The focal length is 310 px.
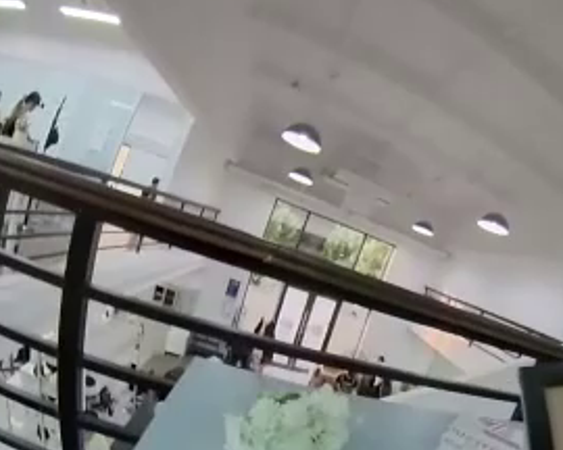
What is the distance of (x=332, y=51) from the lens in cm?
420.8

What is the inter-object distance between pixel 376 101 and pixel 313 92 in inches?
41.90

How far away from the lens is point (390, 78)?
4144 mm

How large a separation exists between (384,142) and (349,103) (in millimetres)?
1092

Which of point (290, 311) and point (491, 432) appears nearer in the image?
point (491, 432)

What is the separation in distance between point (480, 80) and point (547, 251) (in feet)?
10.01

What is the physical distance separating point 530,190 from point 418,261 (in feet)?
10.14

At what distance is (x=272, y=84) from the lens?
5542 mm

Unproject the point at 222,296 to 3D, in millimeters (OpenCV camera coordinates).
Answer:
(-1373, 1550, 7392)

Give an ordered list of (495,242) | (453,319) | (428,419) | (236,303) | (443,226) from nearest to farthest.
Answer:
(428,419)
(453,319)
(495,242)
(443,226)
(236,303)

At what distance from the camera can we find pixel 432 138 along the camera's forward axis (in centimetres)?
484.3

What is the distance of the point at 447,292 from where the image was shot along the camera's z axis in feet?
20.13

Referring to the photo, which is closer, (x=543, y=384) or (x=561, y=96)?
(x=543, y=384)

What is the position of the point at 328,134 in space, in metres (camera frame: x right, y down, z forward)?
(0.826, -1.771, 6.320)

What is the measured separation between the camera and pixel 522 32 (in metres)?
2.36

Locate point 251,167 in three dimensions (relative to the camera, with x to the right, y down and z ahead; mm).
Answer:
(-662, -1223, 7347)

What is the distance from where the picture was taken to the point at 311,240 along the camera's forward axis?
721.7 cm

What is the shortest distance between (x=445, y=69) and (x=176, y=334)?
21.611 ft

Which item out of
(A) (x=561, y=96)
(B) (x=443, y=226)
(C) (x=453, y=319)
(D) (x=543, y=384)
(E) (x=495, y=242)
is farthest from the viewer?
(B) (x=443, y=226)

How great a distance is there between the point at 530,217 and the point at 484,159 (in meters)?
1.55

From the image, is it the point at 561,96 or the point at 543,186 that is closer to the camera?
the point at 561,96

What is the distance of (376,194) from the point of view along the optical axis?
6782 mm

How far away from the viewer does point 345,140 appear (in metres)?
6.29
